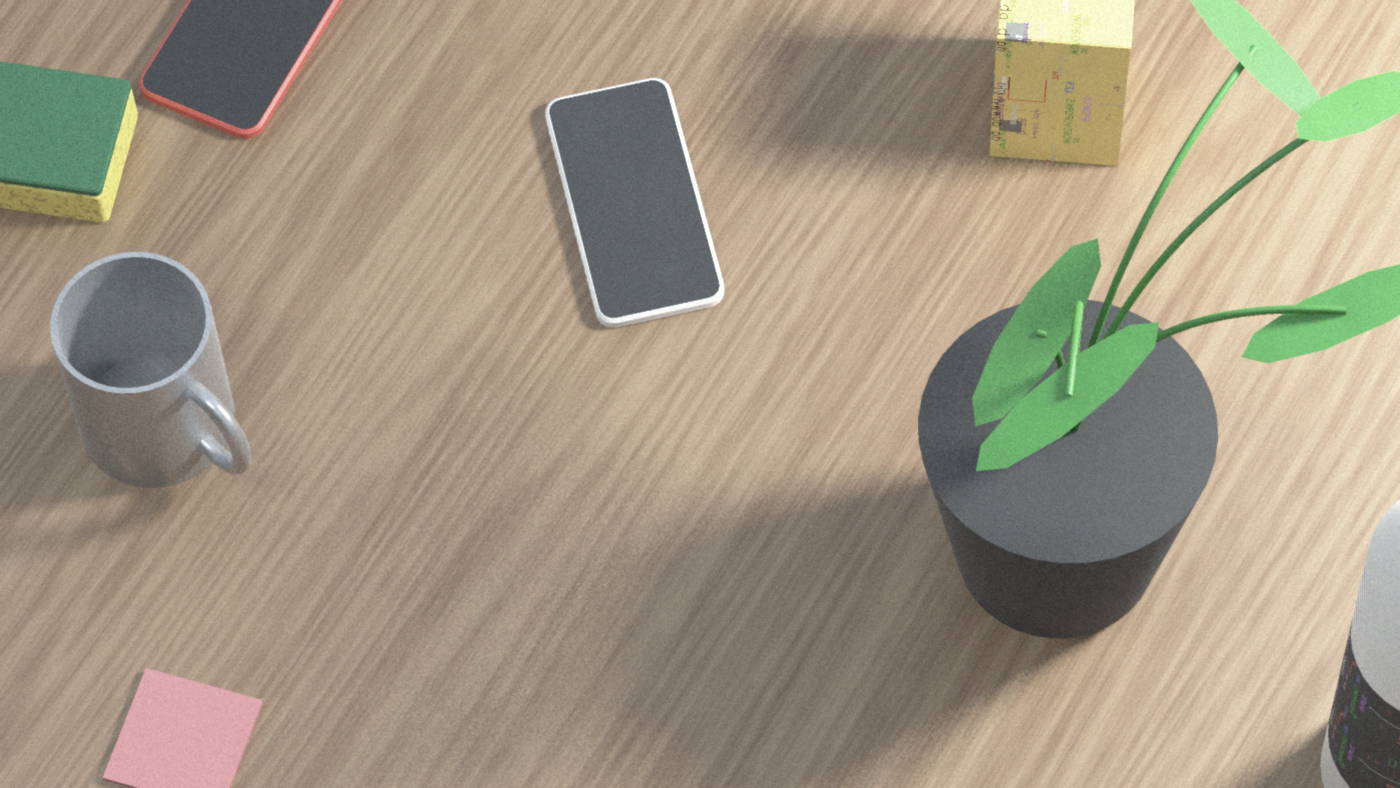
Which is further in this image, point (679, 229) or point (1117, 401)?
point (679, 229)

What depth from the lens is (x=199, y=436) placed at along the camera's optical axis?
2.430m

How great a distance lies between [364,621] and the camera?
2.417 m

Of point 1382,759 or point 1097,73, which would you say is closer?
point 1382,759

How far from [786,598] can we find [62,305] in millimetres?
399

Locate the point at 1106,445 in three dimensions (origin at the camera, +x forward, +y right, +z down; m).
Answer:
(2.305, 0.199, 0.025)

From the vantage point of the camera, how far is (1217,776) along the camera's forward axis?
2.365 metres

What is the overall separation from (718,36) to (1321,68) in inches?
12.98

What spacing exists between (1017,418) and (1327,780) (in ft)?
1.310

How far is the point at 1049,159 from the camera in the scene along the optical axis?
2.535 metres

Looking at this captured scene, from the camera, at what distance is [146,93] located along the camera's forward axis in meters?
2.563

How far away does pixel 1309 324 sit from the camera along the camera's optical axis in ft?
7.163

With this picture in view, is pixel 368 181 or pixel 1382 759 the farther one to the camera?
pixel 368 181

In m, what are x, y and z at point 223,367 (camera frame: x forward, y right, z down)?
(2.430, -0.246, -0.014)

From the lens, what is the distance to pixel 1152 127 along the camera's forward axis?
8.352 feet

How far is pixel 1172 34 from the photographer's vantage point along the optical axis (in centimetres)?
257.3

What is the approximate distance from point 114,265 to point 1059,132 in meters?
0.508
